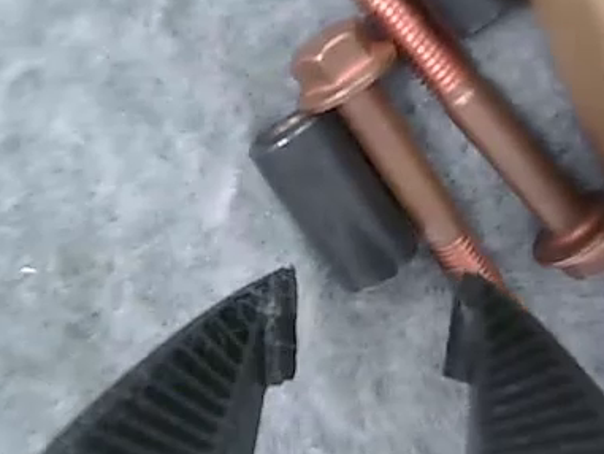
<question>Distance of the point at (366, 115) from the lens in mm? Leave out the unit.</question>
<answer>131</answer>
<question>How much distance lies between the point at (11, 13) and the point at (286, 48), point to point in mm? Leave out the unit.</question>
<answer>50</answer>
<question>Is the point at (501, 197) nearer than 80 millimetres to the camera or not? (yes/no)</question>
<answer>No.</answer>
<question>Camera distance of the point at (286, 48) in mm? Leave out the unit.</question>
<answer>137</answer>
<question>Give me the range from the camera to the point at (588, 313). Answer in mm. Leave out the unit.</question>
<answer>158</answer>
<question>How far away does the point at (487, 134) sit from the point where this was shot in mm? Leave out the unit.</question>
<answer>135</answer>
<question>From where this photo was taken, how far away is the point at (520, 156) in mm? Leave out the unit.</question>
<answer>137</answer>
